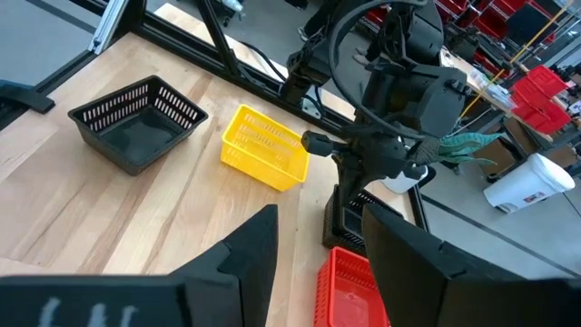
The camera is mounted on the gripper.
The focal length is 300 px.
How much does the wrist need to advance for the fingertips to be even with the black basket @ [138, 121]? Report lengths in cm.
Roughly 36.3 cm.

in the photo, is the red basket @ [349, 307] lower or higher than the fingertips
Lower.

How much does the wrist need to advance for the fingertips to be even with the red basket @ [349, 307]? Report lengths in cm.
Roughly 24.2 cm.

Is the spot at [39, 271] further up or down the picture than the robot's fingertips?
Down.

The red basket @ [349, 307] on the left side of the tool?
Nope.

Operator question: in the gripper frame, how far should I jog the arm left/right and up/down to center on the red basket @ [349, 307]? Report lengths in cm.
7.8 cm right, then 29.9 cm down.

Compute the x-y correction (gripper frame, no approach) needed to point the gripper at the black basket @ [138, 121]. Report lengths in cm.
25.3 cm left, then 4.1 cm down.

